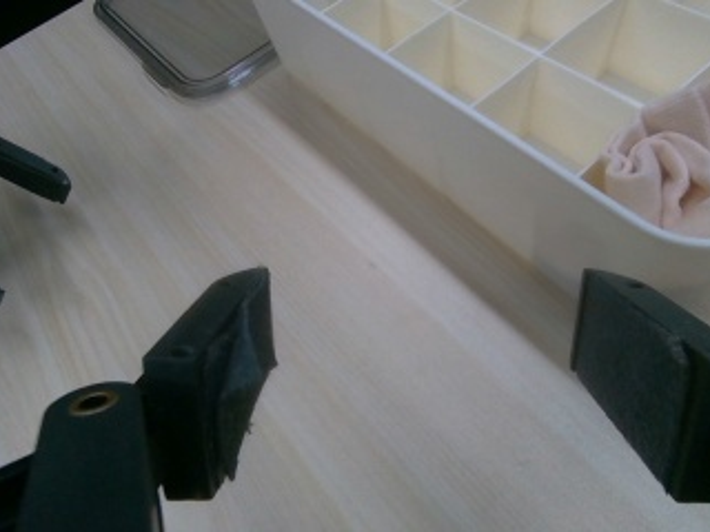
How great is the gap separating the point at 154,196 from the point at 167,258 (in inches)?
1.92

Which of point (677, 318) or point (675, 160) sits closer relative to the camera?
point (677, 318)

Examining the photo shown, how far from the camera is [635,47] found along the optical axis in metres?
0.239

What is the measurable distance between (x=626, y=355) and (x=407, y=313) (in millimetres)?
138

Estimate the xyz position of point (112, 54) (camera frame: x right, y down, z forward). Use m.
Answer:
(-0.184, -0.161, 0.372)

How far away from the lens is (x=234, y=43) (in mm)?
344

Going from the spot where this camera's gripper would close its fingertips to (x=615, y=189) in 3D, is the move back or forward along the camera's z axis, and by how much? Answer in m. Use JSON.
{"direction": "forward", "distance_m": 0.046}

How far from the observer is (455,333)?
0.207 metres

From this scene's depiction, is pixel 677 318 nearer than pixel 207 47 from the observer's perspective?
Yes

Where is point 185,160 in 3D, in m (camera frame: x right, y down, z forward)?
(-0.104, -0.065, 0.300)

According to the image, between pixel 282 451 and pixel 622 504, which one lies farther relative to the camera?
pixel 282 451

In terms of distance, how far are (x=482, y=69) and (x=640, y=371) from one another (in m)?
0.214

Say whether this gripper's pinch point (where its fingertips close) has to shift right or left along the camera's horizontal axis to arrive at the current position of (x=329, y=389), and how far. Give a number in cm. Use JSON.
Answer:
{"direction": "left", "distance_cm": 2.5}

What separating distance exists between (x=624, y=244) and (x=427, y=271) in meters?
0.096

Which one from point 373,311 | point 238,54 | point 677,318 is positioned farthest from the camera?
point 238,54

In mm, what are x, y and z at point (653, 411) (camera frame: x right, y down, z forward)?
(47, 23, 74)

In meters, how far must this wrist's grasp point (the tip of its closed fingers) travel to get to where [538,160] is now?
0.069

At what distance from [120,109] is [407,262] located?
0.785ft

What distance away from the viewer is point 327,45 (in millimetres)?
226

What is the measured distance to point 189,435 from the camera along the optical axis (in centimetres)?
6.9

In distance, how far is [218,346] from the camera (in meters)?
0.074

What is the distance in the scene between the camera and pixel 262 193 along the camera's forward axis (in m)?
0.272

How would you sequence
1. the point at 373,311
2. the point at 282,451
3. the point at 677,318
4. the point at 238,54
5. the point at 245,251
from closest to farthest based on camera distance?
the point at 677,318, the point at 282,451, the point at 373,311, the point at 245,251, the point at 238,54

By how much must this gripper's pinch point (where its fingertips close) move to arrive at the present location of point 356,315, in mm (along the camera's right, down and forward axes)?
(-14, 14, 110)

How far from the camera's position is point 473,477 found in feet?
0.585

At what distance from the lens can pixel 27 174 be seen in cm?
26.8

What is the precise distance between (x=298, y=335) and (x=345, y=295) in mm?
28
